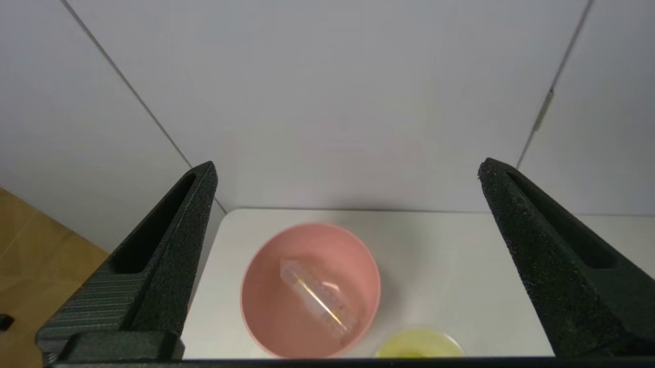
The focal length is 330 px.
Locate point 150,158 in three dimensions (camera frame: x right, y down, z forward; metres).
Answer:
(-0.228, -0.031, 0.431)

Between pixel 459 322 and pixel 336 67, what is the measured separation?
0.310 m

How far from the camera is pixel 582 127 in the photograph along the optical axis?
30.5 centimetres

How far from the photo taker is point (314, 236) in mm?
399

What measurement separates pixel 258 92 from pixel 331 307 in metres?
0.252

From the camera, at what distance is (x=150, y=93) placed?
338mm

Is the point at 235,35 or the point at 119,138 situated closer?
the point at 235,35

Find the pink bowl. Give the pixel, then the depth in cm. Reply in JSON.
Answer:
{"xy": [265, 326], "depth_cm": 35.7}

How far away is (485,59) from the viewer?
264mm

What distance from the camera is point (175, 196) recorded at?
0.097m

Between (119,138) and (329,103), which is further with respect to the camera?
(119,138)

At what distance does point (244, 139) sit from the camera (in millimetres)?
380

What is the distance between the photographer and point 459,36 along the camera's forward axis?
9.90 inches

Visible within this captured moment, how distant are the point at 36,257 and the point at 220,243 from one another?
1.571 metres

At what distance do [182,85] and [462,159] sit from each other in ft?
0.993

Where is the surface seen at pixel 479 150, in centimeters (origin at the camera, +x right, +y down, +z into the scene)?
(16.4, -3.3, 34.7)

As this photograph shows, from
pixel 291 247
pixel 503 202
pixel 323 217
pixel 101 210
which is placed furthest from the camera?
pixel 101 210

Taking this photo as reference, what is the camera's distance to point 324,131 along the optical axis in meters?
0.355
